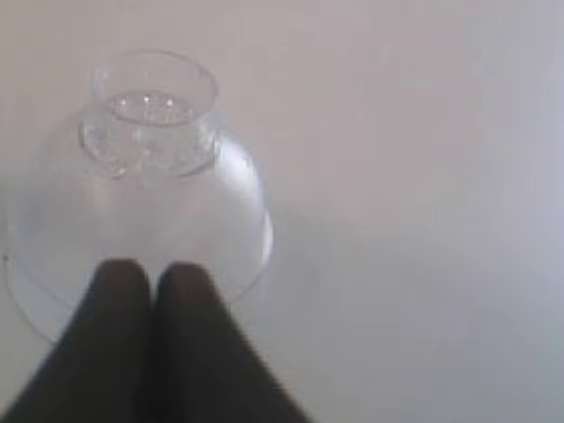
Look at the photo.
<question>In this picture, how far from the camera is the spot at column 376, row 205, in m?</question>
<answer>About 0.377 m.</answer>
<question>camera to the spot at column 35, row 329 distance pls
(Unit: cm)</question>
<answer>About 30.9 cm.</answer>
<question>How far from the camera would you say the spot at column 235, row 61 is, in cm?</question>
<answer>About 43.6 cm.</answer>
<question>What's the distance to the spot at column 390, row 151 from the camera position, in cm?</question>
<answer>About 40.3 cm.</answer>
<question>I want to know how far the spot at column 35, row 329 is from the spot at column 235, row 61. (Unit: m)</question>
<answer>About 0.174 m.</answer>
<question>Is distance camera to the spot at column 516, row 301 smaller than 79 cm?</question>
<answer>Yes.</answer>
